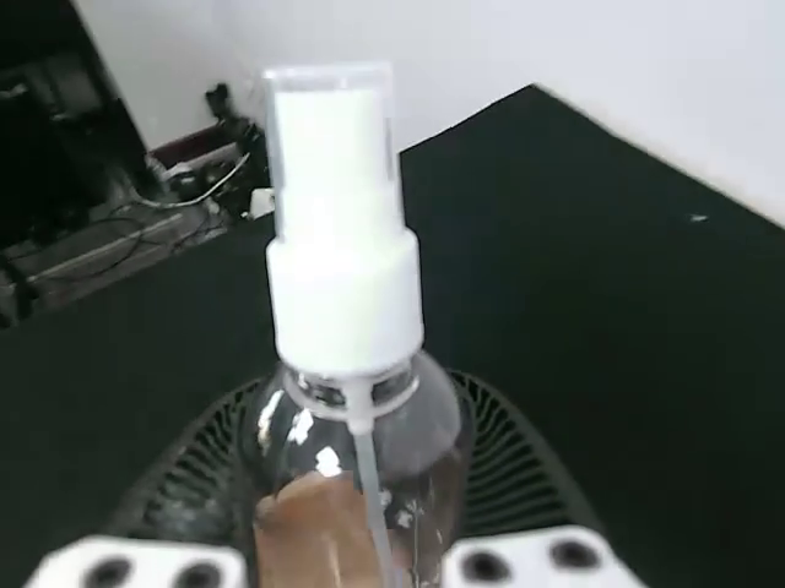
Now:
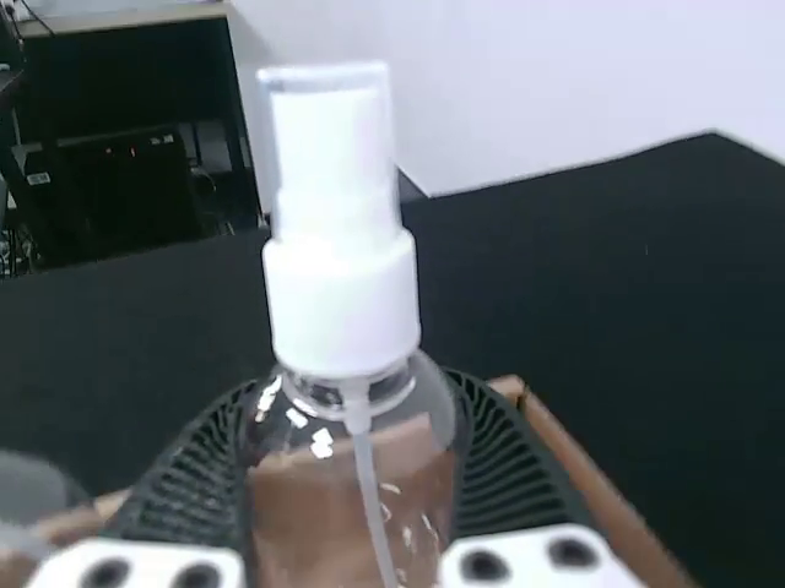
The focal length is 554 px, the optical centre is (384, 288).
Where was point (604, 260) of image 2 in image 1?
[426, 259]
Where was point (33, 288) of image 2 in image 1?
out of view
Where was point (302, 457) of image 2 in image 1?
moved
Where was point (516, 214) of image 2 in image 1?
hidden
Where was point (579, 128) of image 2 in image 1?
[426, 67]
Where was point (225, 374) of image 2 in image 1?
[123, 448]
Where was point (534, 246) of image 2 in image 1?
hidden
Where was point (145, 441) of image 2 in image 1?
[72, 523]
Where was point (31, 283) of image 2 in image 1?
out of view
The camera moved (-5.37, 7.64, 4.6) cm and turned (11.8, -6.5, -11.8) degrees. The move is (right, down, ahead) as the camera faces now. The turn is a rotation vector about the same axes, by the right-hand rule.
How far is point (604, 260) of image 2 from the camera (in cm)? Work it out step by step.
In image 1: (426, 259)
Lens distortion: small
With the camera's turn undone = (426, 259) rotated by (-11.8, 6.5, 11.8) degrees = (484, 390)
Shift in y = 390 - 260 = 130 px
Pixels from centre = 390 - 288 = 102 px
Depth = (focal length * move down - pixels from centre * move ahead) / shift = (554 * 7.64 - 102 * 4.6) / 130 = (4232.56 - 469.2) / 130 = 3763.36 / 130 = 28.9 cm
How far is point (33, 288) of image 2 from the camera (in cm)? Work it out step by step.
In image 1: out of view, so can't triangulate
Depth ~ 27.8 cm
